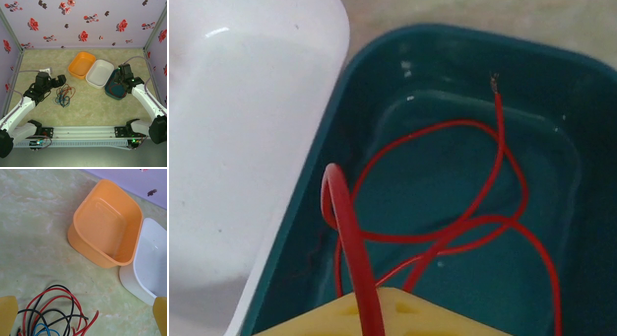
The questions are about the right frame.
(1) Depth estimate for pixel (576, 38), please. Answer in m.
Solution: approx. 0.275 m
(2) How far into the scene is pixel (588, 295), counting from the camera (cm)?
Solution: approx. 20.0 cm
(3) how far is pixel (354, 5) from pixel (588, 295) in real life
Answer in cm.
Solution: approx. 25.2 cm
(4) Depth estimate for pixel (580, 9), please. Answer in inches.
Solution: approx. 11.0 in
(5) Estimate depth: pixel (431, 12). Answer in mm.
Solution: approx. 290 mm
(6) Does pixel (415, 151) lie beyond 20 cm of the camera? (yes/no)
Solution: yes
